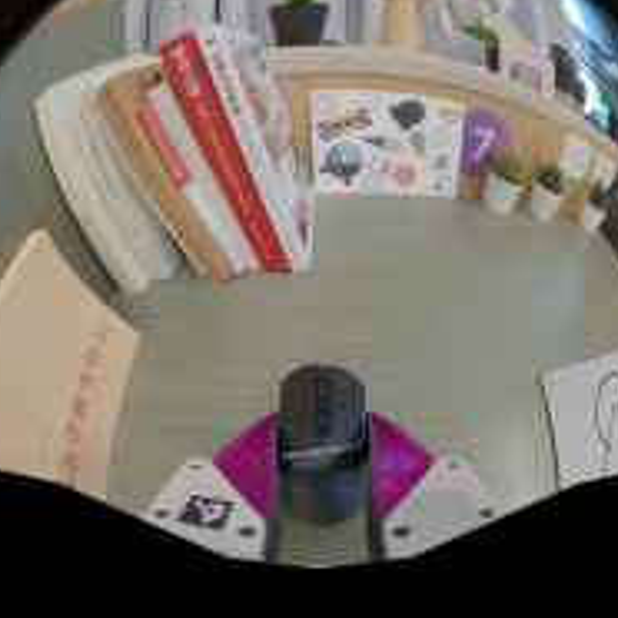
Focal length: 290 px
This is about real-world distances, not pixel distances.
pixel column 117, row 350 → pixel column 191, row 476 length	189 mm
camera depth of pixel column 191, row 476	88 mm
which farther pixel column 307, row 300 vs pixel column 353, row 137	pixel column 353, row 137
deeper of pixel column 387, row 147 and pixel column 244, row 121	pixel column 387, row 147
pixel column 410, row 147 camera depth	326 mm
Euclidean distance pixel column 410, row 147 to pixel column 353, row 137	77 mm
